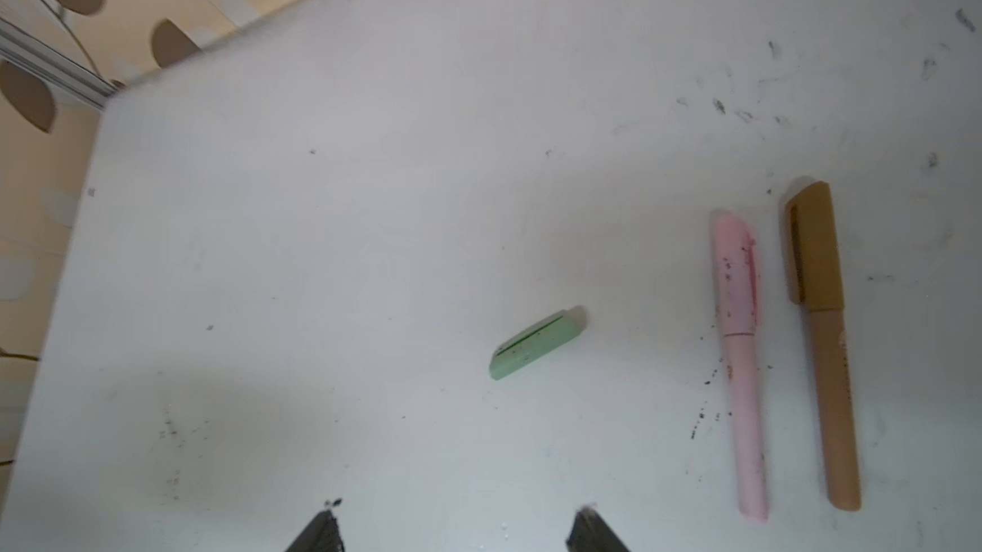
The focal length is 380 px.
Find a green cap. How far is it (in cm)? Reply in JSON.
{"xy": [537, 346], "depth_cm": 22.4}
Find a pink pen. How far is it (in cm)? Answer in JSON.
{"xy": [739, 362], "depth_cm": 18.1}
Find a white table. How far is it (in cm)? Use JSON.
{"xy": [282, 233], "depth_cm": 35.2}
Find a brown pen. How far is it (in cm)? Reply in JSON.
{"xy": [821, 346], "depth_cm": 17.2}
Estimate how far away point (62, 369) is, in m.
0.48
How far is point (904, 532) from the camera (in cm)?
15.6
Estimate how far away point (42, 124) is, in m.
0.57
